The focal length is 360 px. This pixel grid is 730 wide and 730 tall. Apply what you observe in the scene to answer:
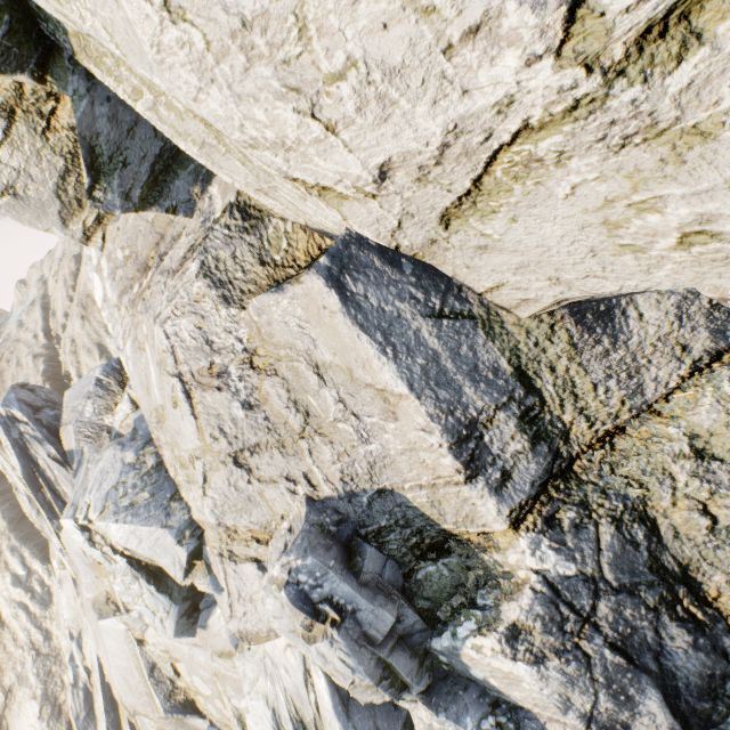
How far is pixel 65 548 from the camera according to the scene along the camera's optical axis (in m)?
15.1

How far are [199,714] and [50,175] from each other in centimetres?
1673

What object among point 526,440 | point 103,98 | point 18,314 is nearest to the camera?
point 526,440

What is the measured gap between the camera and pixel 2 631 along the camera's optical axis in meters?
20.8

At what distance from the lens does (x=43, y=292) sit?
36562 mm

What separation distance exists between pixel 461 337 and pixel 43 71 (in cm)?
809

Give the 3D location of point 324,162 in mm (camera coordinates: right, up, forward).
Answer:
(-488, 2440, 4398)

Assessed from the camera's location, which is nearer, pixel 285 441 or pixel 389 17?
pixel 389 17

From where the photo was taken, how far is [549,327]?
5.59 m

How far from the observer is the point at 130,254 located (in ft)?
31.1

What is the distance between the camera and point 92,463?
12000mm

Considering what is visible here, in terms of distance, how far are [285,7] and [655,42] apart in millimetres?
2861

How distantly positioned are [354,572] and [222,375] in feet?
15.8

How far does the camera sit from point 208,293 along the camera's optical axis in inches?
299

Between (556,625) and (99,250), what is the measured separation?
1368 centimetres

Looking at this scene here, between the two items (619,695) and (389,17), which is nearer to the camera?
(389,17)

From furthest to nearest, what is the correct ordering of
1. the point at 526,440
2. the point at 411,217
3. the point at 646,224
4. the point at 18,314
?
the point at 18,314 > the point at 526,440 > the point at 411,217 > the point at 646,224

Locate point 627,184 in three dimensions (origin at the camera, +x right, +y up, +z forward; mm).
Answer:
(2359, 1622, 3275)

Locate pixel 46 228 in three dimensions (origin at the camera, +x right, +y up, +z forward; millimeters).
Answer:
(-8161, 3489, 9344)

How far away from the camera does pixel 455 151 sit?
11.9 feet

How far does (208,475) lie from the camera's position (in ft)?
28.8

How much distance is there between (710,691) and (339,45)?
34.7 ft
